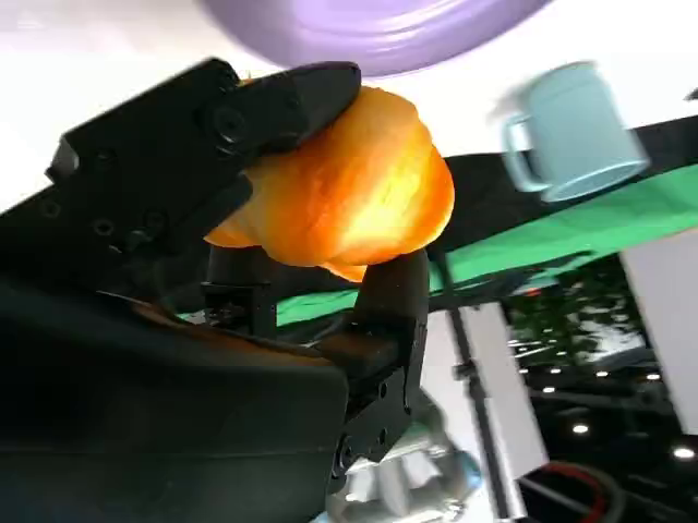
How far from the camera would you say the spot at pixel [87, 365] is, in meters? Round it. 0.05
Depth to the spot at pixel [481, 150], please. (Unit: meters) Round it. 0.48
Kindly provide the distance between the spot at pixel [48, 148] and the spot at pixel [29, 180]. (Unit: meters) Round it. 0.05
Depth reading at the spot at pixel [641, 404], in meters? Round it. 3.14
What's the z-distance of the spot at pixel [129, 392] from the camera, in meters? Round it. 0.05
Estimate the camera's range to the spot at pixel [596, 429]. (Unit: meters) Round it. 3.33
